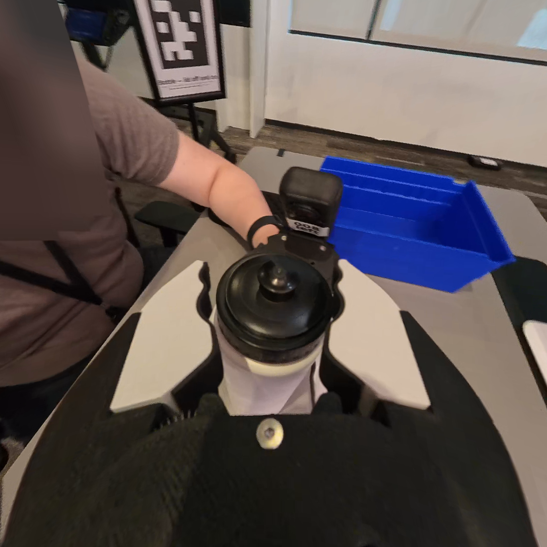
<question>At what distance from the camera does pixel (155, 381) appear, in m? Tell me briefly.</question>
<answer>I'd say 0.065 m.</answer>
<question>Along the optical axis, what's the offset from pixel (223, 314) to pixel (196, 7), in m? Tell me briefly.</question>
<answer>Just about 0.509 m.</answer>
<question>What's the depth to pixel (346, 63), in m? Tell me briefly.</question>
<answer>Maybe 2.131 m.</answer>
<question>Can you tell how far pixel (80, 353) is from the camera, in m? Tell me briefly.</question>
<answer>Maybe 0.400 m.</answer>
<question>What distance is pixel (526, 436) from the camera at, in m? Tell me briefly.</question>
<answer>The depth is 0.272 m.</answer>
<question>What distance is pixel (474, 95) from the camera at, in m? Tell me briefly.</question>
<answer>The camera is 2.077 m from pixel (474, 95).</answer>
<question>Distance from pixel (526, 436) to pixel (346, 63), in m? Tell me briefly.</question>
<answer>That's roughly 2.864 m.</answer>
